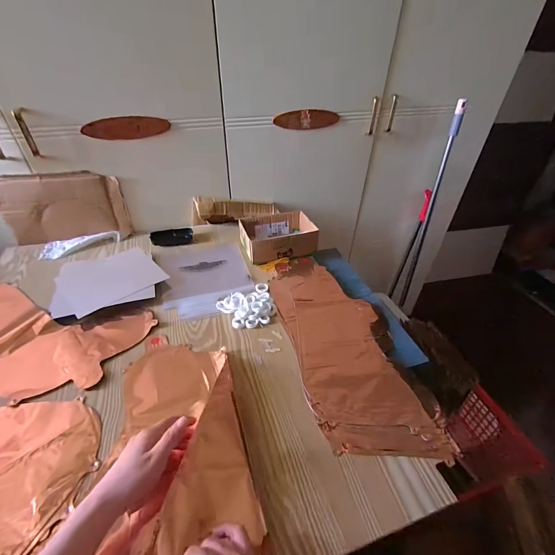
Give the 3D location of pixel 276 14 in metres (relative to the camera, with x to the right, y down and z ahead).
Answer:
(-0.002, -0.600, 0.677)

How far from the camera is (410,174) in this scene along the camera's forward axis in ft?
3.48

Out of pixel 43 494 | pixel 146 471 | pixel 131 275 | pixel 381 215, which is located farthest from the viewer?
pixel 381 215

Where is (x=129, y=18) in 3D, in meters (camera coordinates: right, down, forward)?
(-0.316, -0.553, 0.633)

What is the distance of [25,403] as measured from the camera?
0.47m

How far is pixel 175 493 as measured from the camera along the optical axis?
346mm

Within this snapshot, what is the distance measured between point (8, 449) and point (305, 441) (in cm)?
42.0

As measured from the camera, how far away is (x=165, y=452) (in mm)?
339

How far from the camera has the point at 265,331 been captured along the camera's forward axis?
587mm

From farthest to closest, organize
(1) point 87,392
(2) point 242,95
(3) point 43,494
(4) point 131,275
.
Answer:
(2) point 242,95 > (4) point 131,275 > (1) point 87,392 > (3) point 43,494

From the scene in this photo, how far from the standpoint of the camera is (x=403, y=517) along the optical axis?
365 millimetres

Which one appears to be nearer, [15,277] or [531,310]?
[15,277]

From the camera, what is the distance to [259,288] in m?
0.68

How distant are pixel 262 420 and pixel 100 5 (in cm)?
86.2

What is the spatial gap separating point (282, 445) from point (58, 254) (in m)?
0.74

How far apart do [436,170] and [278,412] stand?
976 mm

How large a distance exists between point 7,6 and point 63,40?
0.286 feet

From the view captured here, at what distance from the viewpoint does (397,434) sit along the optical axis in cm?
43.9

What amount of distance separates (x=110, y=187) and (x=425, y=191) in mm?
1021

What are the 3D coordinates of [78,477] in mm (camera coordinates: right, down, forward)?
(-261, 262, 389)

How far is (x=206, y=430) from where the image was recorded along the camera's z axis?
1.305 feet

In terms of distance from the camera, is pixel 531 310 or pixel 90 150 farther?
pixel 531 310

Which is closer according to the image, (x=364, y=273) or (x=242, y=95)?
(x=242, y=95)
